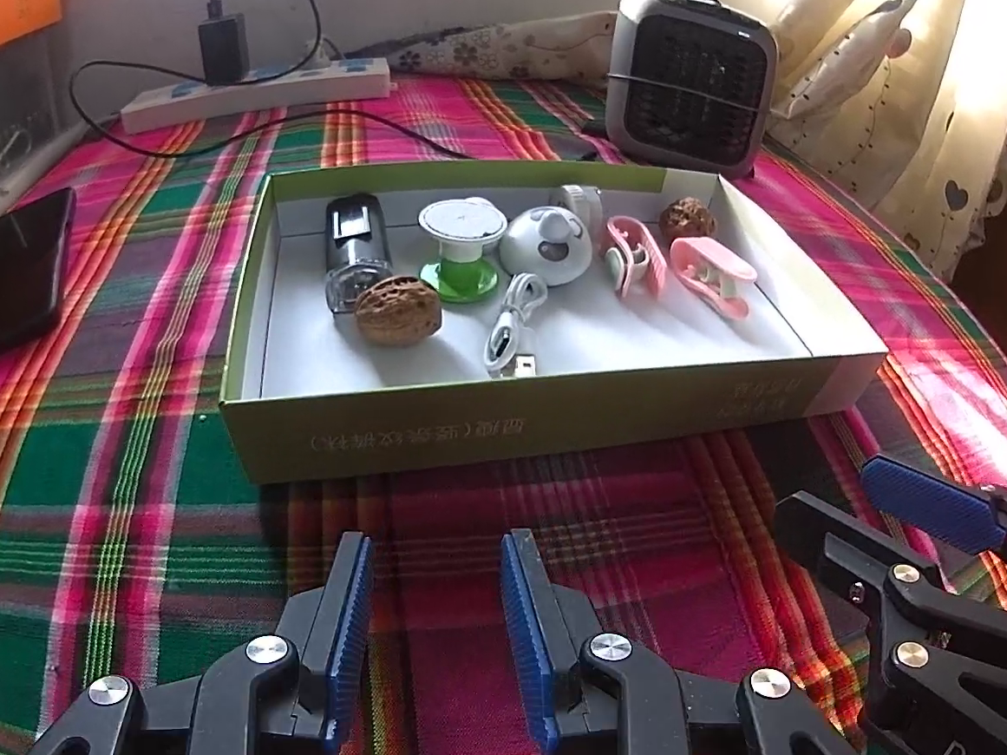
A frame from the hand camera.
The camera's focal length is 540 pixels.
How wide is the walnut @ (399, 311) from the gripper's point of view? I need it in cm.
2.9 centimetres
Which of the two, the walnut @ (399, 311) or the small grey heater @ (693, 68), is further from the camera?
The small grey heater
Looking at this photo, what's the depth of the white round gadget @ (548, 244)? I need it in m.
0.210 metres
